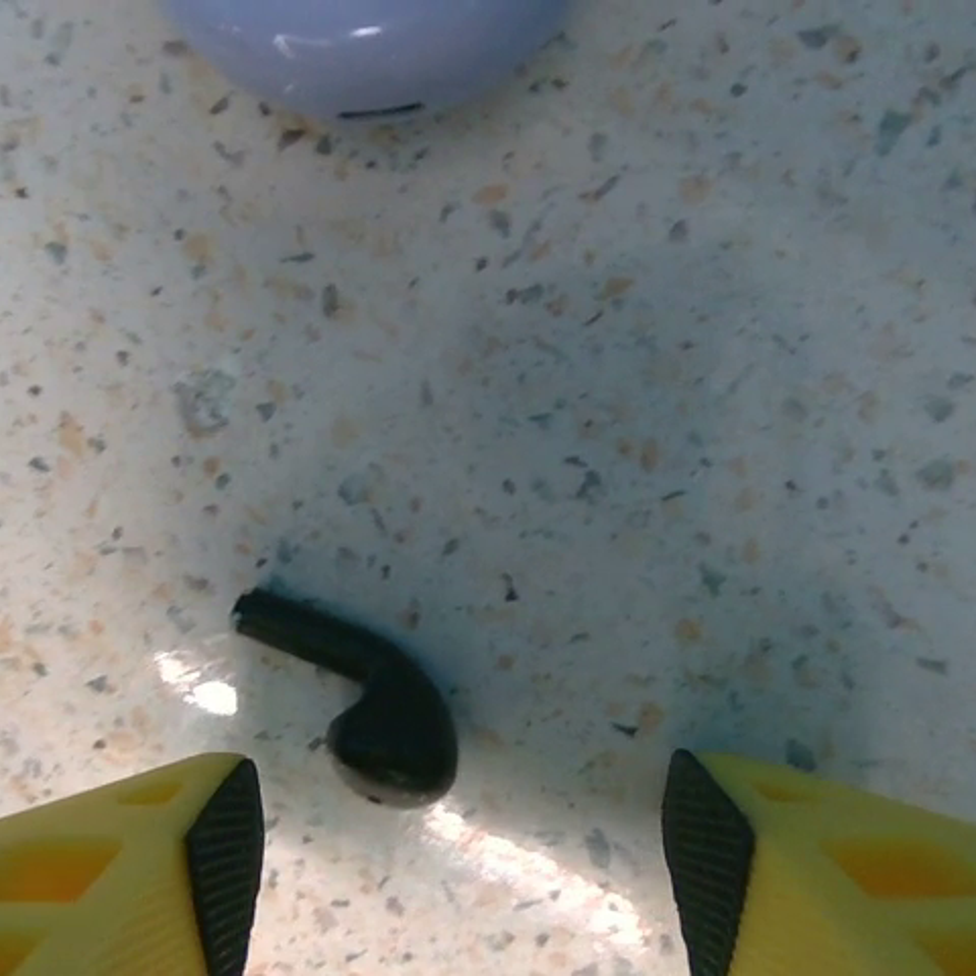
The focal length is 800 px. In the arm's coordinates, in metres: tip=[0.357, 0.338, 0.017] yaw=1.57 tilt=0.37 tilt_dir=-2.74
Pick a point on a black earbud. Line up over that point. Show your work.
Black earbud: pixel (391, 743)
Spot straight below the gripper: (462, 789)
Offset right in the image ≈ -0.008 m
Offset up in the image ≈ 0.006 m
Image right, in the arm's axes = (cos(yaw), sin(yaw)) = (cos(1.57), sin(1.57)) = (0.001, 1.000)
Image up, in the arm's axes = (-sin(yaw), cos(yaw)) = (-1.000, 0.001)
Move = offset right × image right + offset up × image up = -0.008 × (0.001, 1.000) + 0.006 × (-1.000, 0.001) = (-0.006, -0.008) m
Target = tip + move = (0.357, 0.338) + (-0.006, -0.008) = (0.351, 0.330) m
Distance to move = √((-0.006)² + (-0.008)²) = 0.010 m
Lined up to begin with (within 0.02 m)? 0.010 < 0.02, so yes
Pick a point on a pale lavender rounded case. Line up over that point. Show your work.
Pale lavender rounded case: pixel (328, 59)
Spot straight below the gripper: (462, 789)
Offset right in the image ≈ -0.010 m
Offset up in the image ≈ 0.076 m
Image right, in the arm's axes = (cos(yaw), sin(yaw)) = (cos(1.57), sin(1.57)) = (0.001, 1.000)
Image up, in the arm's axes = (-sin(yaw), cos(yaw)) = (-1.000, 0.001)
Move = offset right × image right + offset up × image up = -0.010 × (0.001, 1.000) + 0.076 × (-1.000, 0.001) = (-0.076, -0.010) m
Target = tip + move = (0.357, 0.338) + (-0.076, -0.010) = (0.281, 0.328) m
Distance to move = √((-0.076)² + (-0.010)²) = 0.077 m
Lined up to begin with (within 0.02 m)? 0.077 ≥ 0.02, so no
